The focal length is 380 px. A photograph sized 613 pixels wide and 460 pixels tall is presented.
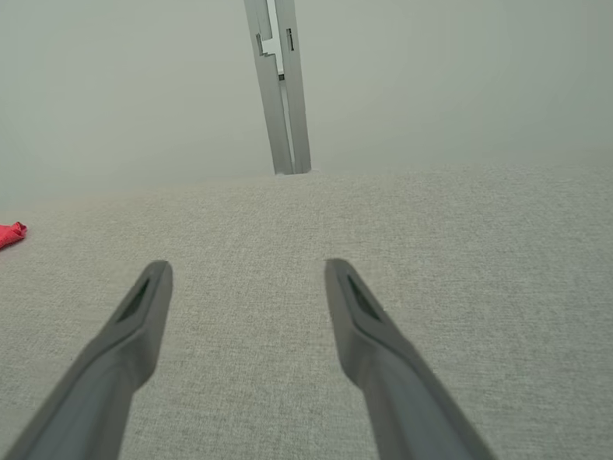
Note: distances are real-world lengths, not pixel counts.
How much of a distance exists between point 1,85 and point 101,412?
101.6 centimetres

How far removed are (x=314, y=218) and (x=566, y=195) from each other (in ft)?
0.693

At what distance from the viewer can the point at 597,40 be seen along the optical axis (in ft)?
2.137

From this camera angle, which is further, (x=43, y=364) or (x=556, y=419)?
(x=43, y=364)

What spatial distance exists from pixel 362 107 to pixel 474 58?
0.185 meters

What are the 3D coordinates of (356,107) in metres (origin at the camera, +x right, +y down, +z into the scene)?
(0.089, -0.223, 0.733)

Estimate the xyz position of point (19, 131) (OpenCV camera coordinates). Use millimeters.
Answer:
(-685, -241, 815)

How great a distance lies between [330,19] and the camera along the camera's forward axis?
2.162ft

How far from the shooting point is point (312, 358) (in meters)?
0.234

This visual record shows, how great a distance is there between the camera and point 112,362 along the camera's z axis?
7.0 centimetres

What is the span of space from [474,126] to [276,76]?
14.14 inches

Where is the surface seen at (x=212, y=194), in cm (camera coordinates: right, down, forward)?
(-11.3, -4.3, 45.6)

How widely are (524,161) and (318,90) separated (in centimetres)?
39.1

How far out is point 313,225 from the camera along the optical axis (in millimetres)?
359

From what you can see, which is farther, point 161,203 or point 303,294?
point 161,203

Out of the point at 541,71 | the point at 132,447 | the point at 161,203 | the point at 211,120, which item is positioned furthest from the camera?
the point at 211,120

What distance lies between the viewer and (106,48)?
2.310 ft

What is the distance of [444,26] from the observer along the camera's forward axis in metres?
0.656

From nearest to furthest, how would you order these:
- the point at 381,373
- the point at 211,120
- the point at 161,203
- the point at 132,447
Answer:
1. the point at 381,373
2. the point at 132,447
3. the point at 161,203
4. the point at 211,120

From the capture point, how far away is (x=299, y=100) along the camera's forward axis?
73.5 centimetres

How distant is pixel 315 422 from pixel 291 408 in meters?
0.015

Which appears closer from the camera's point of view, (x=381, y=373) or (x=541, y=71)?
(x=381, y=373)

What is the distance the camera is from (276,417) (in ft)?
0.676
